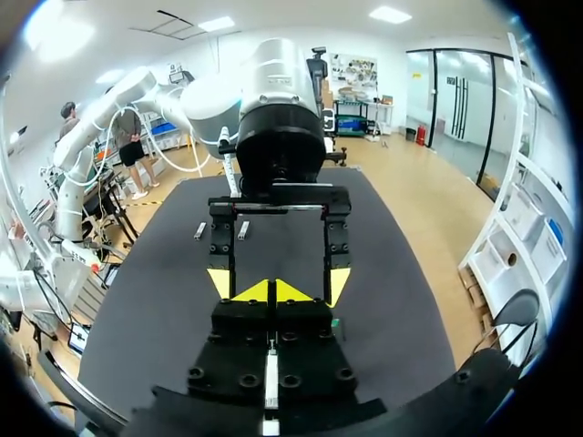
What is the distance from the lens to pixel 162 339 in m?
0.22

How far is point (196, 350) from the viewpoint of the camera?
0.22m

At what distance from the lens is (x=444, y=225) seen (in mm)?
1305

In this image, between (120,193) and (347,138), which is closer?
(120,193)

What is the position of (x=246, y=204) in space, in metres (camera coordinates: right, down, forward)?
(-0.031, -0.008, 0.180)

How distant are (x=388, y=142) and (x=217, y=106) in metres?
3.81

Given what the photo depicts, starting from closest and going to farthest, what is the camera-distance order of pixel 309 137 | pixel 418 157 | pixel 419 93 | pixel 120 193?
pixel 309 137, pixel 120 193, pixel 418 157, pixel 419 93

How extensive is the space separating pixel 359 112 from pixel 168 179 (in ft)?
12.79

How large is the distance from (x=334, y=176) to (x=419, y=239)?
3.921ft

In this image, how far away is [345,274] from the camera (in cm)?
15.7

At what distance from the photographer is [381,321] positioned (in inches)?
9.05

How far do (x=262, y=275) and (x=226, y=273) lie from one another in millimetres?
187

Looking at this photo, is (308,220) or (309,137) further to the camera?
(308,220)

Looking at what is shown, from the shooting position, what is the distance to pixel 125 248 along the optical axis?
4.794 feet

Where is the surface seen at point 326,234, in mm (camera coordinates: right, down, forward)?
(43, 20, 172)

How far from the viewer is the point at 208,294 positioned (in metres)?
0.30

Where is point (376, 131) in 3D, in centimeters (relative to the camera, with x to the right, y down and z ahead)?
(199.8, -167.4, 334.7)

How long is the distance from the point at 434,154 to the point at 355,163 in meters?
2.02

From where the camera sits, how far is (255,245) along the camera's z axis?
1.288ft

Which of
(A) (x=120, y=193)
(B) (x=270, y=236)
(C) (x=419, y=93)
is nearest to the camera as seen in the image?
(B) (x=270, y=236)

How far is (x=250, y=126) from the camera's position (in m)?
0.12

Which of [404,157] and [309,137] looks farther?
[404,157]

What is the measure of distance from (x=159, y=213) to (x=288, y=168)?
53.0 cm
